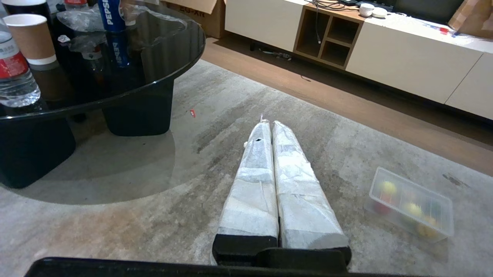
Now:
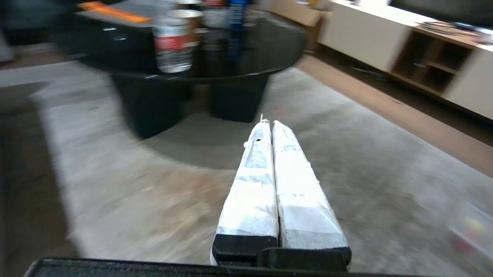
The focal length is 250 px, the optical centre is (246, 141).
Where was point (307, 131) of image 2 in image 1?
[227, 129]
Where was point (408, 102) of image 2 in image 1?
[316, 79]
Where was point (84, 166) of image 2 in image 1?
out of view
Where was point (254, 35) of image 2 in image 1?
[138, 35]
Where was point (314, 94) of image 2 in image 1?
[227, 86]
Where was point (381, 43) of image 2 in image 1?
[281, 24]
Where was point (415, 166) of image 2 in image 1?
[333, 141]
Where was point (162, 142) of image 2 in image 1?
[52, 185]
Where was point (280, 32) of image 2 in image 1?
[170, 27]
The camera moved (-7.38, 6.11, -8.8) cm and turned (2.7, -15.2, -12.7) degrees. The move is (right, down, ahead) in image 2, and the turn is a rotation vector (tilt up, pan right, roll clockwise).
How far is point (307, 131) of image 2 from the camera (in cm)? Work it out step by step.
Match in image 1: (227, 129)
Lens distortion: small
With the camera's turn undone = (227, 129) rotated by (-2.7, 15.2, 12.7) degrees = (295, 144)
Disparity in y = 144 - 131 = 13 px
Pixels from centre = 144 - 141 = 3 px
Depth = (focal length * move down - pixels from centre * move ahead) / disparity = (250 * 6.11 - 3 * (-8.8)) / 13 = (1527.5 - (-26.4)) / 13 = 1553.9 / 13 = 119.5 cm
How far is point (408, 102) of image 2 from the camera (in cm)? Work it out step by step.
Match in image 1: (316, 79)
Lens distortion: small
With the camera's turn undone = (316, 79) rotated by (-2.7, 15.2, 12.7) degrees = (406, 111)
Disparity in y = 111 - 102 = 9 px, too small to triangulate
Depth by eye: about 153.9 cm
